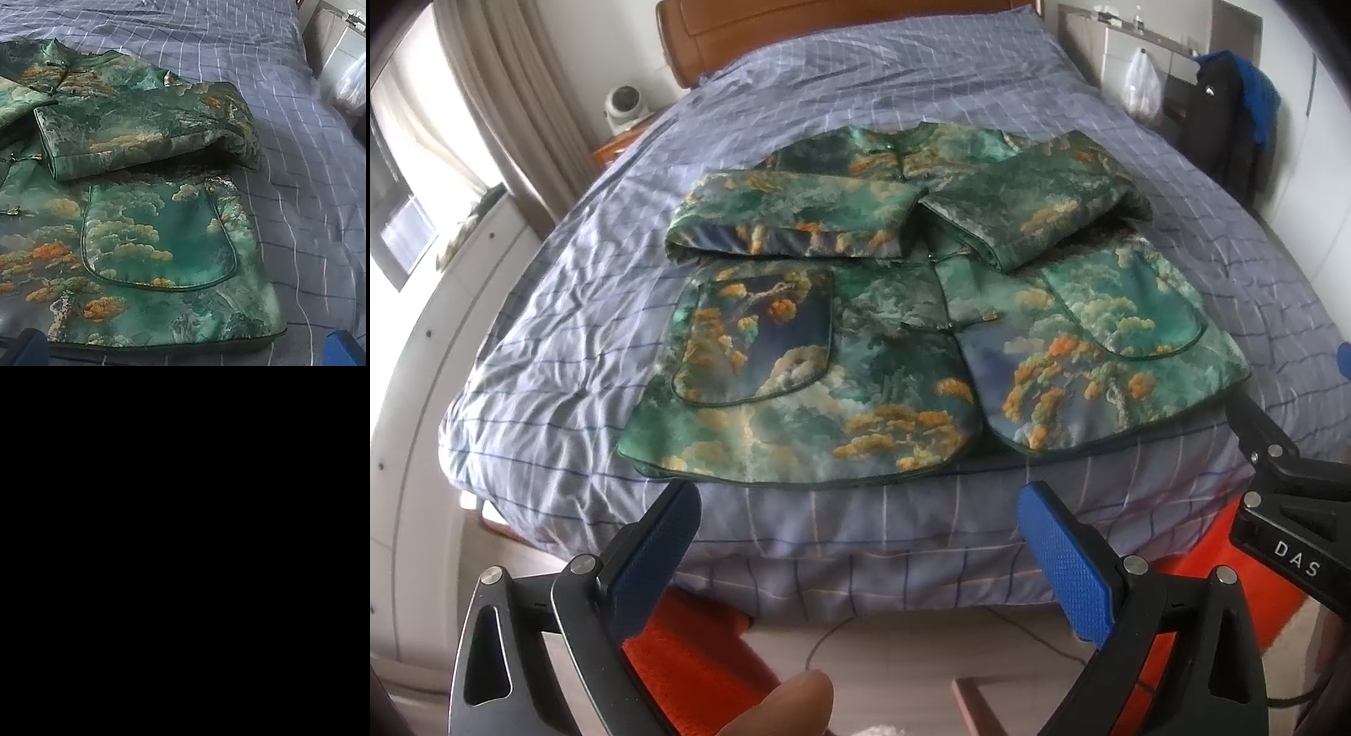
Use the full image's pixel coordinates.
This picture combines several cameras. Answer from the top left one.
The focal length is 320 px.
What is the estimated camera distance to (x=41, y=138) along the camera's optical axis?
0.377m

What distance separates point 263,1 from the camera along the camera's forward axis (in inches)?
63.11

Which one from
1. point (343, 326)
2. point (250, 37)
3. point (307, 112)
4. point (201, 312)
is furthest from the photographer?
point (250, 37)

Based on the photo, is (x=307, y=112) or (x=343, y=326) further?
(x=307, y=112)

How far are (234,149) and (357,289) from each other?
0.827ft

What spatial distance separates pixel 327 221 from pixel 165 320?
372mm

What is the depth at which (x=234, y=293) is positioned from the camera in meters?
0.252

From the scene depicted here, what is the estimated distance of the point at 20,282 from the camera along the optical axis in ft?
0.688

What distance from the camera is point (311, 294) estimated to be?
34.3cm

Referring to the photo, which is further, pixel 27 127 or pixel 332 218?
pixel 332 218

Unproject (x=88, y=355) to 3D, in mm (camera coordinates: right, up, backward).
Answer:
(-74, -130, -214)

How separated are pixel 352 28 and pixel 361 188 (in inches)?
57.41

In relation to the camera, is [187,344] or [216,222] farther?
[216,222]

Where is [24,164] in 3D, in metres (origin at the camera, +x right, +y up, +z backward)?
(-0.181, 0.027, -0.338)

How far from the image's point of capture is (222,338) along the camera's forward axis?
0.217 m

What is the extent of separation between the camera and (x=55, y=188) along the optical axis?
32.3 centimetres

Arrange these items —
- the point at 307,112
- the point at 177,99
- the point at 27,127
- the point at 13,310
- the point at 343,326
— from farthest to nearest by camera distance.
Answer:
the point at 307,112 > the point at 177,99 > the point at 27,127 > the point at 343,326 > the point at 13,310

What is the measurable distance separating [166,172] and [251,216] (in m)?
0.123

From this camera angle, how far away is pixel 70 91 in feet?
1.667

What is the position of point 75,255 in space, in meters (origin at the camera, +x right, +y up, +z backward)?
(-0.089, -0.057, -0.250)

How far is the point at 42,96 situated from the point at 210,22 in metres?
1.111

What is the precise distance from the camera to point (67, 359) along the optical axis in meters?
0.208

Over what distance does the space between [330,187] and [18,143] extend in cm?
52.7
